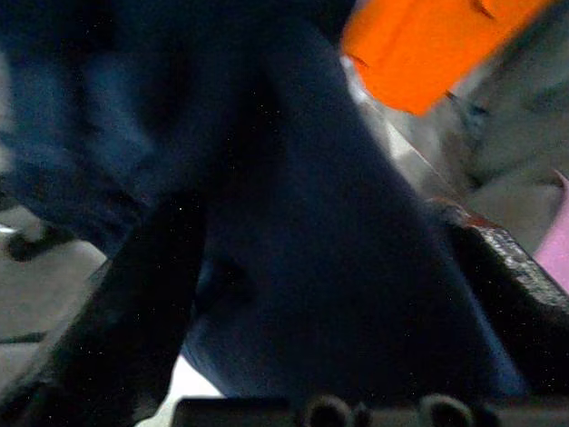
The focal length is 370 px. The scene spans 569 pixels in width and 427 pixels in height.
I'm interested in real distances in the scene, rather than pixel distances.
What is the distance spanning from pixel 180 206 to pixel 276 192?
2.2cm

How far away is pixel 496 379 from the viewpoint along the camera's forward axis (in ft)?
0.22

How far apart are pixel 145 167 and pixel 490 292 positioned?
0.08m

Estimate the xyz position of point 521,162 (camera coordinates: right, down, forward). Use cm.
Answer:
(59.4, -12.8, 91.7)

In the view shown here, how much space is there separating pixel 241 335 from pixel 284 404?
44 mm

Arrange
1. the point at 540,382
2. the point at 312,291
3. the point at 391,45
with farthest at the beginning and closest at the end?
1. the point at 391,45
2. the point at 312,291
3. the point at 540,382

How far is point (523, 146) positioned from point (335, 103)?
1.07 m

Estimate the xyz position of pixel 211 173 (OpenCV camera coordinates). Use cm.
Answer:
(-1.8, -1.0, 9.2)

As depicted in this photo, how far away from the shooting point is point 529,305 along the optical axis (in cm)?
6.3

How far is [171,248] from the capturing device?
2.93 inches

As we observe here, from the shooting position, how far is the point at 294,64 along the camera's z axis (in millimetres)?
73

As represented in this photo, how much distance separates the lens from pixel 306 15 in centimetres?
7.4

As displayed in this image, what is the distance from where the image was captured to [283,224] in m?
0.09

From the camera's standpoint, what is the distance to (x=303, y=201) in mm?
80

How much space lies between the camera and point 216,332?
4.15 inches

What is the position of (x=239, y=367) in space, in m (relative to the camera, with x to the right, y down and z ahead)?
(-0.012, 0.042, 0.101)

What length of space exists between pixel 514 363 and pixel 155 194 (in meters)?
0.09

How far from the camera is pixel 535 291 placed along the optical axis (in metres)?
0.06

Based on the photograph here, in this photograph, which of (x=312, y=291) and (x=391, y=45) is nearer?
(x=312, y=291)

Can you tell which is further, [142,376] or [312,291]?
[312,291]

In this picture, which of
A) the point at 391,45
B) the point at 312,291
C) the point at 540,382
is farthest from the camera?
the point at 391,45

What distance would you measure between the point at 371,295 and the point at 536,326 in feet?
0.09
